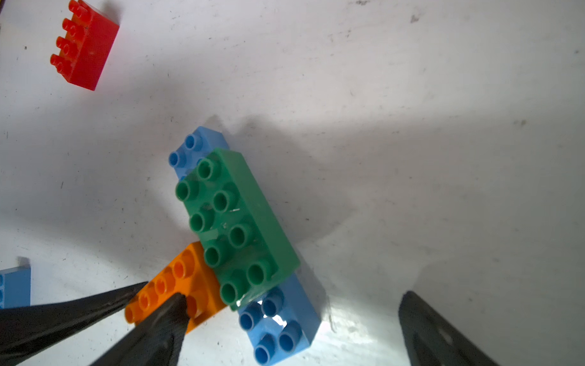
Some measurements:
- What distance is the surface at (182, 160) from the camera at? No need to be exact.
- 0.13 metres
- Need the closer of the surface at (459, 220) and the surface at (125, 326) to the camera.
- the surface at (459, 220)
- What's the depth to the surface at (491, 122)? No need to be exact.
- 0.09 metres
